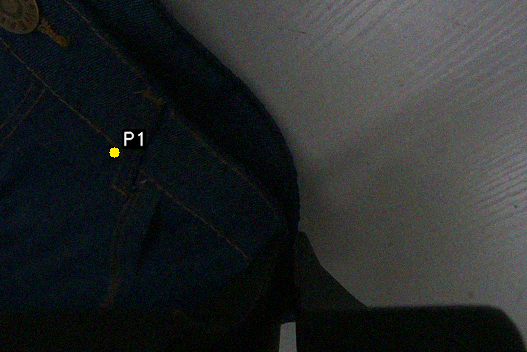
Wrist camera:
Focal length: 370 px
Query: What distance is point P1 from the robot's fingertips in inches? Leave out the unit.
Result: 3.8
